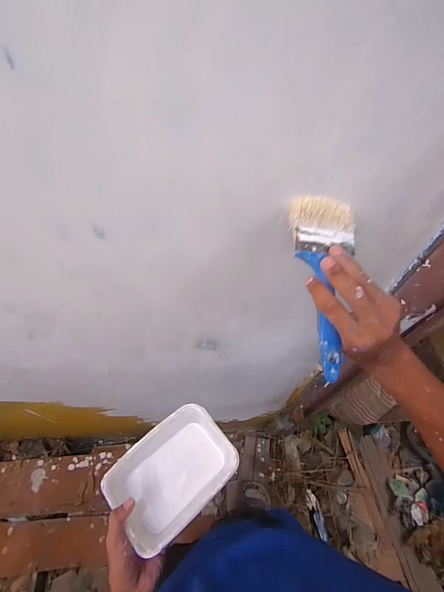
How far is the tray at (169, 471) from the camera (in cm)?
45.7
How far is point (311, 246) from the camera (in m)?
0.32
